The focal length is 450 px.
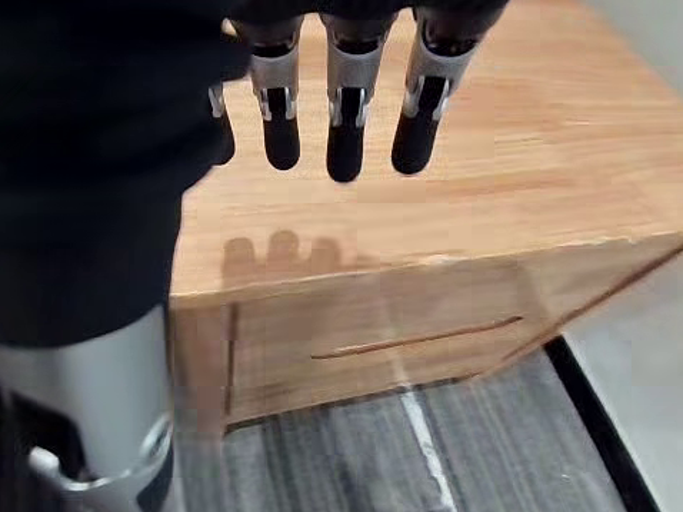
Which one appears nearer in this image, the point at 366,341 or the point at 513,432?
the point at 366,341

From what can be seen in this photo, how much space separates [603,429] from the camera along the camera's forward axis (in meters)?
0.708

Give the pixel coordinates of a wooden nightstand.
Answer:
[540,169]

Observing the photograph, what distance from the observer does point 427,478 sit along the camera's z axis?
622 mm

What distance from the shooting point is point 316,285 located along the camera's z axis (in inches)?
9.42

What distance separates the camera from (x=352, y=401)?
0.650 metres

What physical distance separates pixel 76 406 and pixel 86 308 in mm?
20

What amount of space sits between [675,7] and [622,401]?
49.6 cm

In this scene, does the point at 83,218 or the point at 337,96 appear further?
the point at 337,96

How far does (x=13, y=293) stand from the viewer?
0.183 feet

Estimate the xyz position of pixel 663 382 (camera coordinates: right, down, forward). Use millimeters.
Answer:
(400, 158, 619)

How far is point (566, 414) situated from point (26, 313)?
80.8 centimetres

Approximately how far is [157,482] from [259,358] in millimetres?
240

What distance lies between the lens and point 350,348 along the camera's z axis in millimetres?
365

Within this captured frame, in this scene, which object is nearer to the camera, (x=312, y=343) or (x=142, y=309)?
(x=142, y=309)

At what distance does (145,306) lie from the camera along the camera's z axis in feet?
0.220

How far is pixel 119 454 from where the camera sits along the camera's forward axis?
0.080 m

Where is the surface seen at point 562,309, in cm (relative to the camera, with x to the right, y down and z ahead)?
(20.8, 5.1, 46.0)
